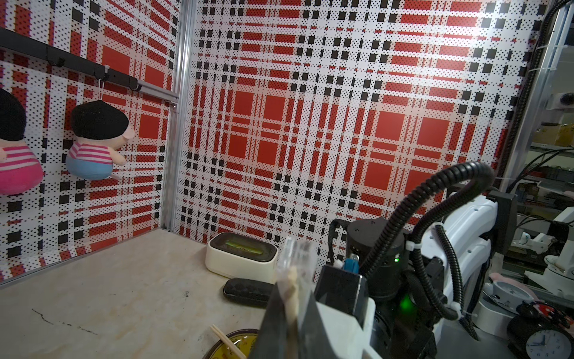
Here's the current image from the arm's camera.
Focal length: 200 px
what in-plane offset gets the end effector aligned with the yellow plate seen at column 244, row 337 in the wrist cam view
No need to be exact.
Left: 9cm; down: 34cm.

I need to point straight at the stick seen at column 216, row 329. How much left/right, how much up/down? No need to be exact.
Left: 14cm; down: 32cm.

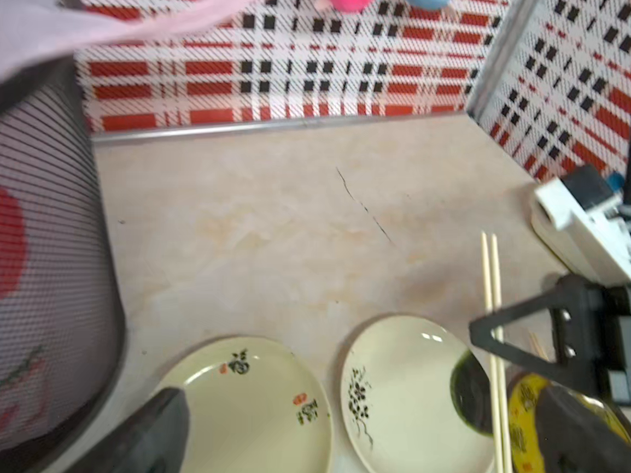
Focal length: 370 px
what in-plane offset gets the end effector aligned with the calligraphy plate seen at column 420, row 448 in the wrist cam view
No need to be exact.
Right: 5cm; down: 24cm.

